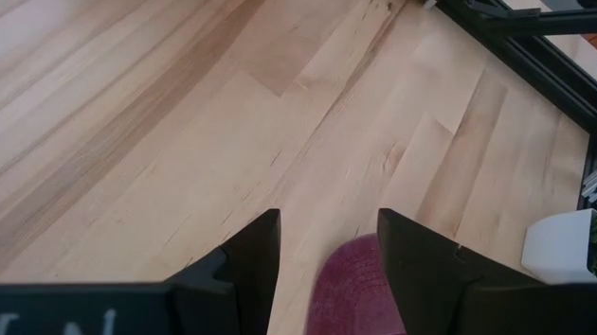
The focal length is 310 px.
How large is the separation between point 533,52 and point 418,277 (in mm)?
506

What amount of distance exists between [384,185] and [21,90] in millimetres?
319

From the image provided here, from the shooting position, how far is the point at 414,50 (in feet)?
1.25

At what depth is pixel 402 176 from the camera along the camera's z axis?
321mm

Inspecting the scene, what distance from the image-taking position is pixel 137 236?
0.23 m

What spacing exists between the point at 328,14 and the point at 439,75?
0.16m

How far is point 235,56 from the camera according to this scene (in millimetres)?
302

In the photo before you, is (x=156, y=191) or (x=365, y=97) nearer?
(x=156, y=191)

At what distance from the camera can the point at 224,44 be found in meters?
0.30

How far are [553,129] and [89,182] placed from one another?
55.9cm

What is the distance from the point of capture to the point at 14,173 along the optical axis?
22.1 cm

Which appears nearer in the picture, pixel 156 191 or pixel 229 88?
pixel 156 191

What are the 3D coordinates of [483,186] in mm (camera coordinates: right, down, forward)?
(216, 23, 353)

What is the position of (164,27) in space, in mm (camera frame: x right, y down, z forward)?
(-125, -131, 288)

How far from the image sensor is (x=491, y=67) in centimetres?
42.1

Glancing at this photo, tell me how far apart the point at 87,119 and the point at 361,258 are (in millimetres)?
245

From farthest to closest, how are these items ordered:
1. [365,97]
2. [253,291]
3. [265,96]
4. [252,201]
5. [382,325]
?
[365,97] > [265,96] > [252,201] > [382,325] > [253,291]

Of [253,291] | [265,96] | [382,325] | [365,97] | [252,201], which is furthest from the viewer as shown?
[365,97]

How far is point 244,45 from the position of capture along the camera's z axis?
12.17 inches

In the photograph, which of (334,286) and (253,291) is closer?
(253,291)

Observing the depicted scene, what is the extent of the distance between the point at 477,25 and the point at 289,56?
282mm

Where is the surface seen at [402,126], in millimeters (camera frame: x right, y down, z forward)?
(116, -46, 341)

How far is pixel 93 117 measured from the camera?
24.7 cm
